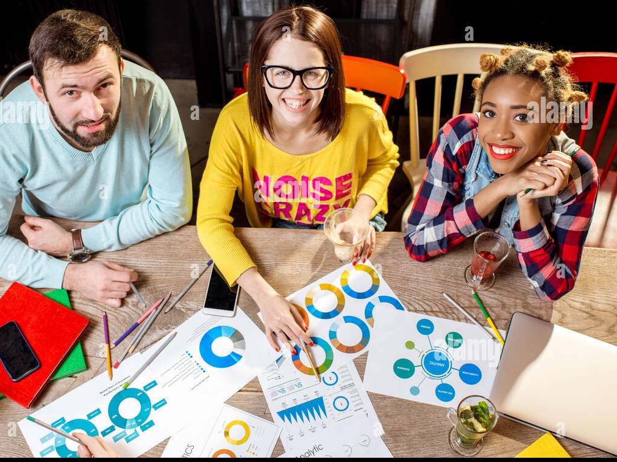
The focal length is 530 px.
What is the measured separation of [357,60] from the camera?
73.0 inches

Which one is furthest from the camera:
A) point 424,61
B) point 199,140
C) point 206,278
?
point 199,140

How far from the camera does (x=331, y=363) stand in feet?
4.19

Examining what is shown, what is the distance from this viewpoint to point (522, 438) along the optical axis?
119 cm

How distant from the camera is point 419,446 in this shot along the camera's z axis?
3.84 feet

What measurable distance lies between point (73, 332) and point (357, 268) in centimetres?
75

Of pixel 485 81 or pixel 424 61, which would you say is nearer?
pixel 485 81

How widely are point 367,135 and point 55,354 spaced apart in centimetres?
107

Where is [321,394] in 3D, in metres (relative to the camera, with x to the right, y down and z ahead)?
(0.03, 0.38, 1.23)

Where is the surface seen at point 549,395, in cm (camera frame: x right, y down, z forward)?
(55, 37, 123)

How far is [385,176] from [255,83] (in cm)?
56

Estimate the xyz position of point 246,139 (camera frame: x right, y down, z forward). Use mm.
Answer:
(-187, -278, 1571)

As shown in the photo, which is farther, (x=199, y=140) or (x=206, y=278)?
(x=199, y=140)

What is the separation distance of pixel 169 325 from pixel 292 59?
767 mm

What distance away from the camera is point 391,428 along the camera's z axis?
1.19 metres

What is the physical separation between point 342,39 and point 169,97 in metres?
1.32

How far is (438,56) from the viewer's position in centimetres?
189

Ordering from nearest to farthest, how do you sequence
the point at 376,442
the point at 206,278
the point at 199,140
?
the point at 376,442
the point at 206,278
the point at 199,140

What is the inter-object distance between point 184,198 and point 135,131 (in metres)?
0.24

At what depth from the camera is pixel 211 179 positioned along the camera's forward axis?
5.05ft

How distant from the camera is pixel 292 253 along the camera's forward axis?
1.46 metres

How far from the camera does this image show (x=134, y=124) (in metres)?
1.52

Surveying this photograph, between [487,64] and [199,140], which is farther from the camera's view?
[199,140]
